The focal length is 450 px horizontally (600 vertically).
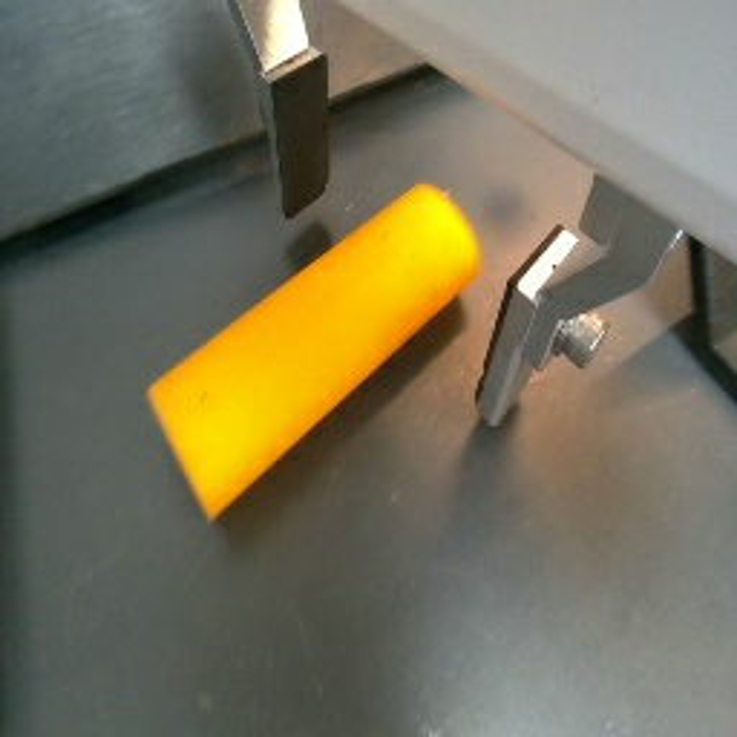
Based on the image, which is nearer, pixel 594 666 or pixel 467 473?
pixel 594 666

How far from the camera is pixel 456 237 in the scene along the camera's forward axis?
14.1 cm

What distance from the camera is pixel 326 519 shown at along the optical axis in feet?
0.40

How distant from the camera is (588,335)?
0.11m

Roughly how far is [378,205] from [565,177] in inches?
3.12

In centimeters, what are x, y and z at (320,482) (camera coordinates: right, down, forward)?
(-1.1, 2.3, 12.7)

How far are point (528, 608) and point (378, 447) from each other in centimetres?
5.0

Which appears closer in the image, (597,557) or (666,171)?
(666,171)

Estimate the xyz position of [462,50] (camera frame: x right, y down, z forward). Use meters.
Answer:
(0.016, -0.038, 0.070)

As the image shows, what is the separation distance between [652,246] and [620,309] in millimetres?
77

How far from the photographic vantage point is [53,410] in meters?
0.14

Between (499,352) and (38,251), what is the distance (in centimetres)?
17.2

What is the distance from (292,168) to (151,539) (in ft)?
0.34

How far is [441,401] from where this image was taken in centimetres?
13.8

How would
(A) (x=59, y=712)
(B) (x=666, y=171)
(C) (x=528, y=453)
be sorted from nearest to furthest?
(B) (x=666, y=171) → (A) (x=59, y=712) → (C) (x=528, y=453)

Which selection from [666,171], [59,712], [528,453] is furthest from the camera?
[528,453]

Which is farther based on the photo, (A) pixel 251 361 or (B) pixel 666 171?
(A) pixel 251 361

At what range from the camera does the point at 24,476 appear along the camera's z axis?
129 millimetres

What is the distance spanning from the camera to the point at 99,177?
0.559 feet

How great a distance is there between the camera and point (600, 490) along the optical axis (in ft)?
0.41

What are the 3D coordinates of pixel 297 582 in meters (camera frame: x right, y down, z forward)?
(-0.016, 0.040, 0.115)

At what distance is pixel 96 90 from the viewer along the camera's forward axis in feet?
0.55
